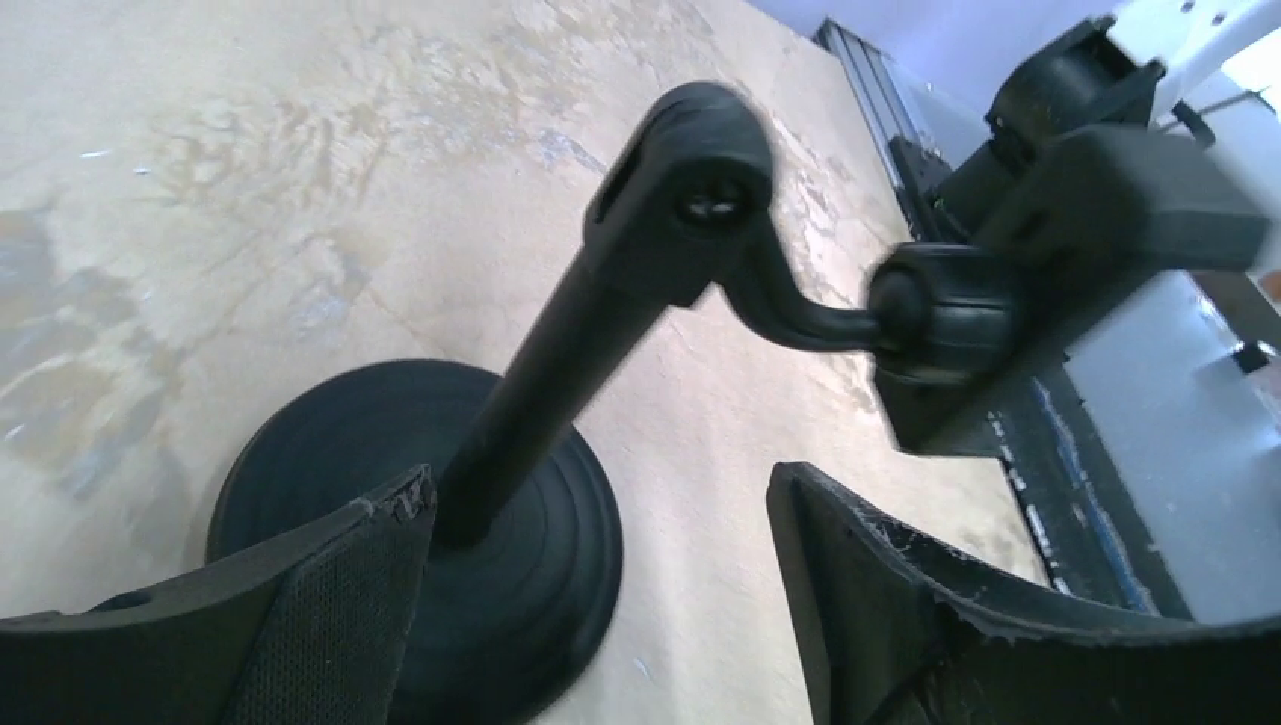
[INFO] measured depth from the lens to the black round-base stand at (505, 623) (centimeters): 17.1
